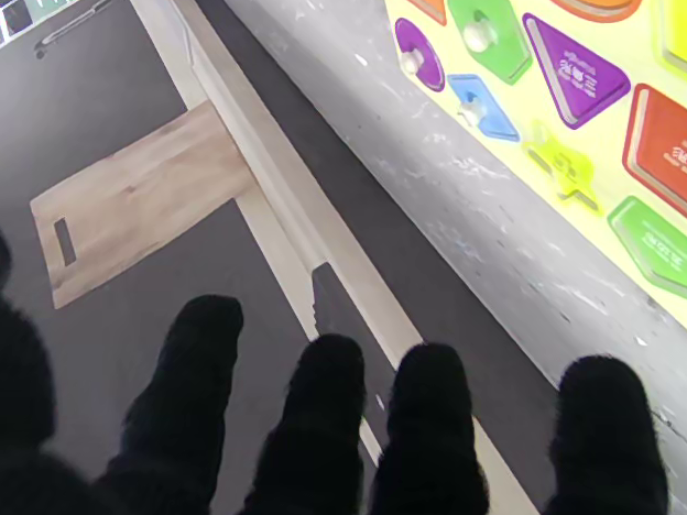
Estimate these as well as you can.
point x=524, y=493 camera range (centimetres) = 53.1
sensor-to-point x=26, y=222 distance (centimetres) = 80.4
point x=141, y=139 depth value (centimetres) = 83.7
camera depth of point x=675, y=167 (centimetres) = 22.9
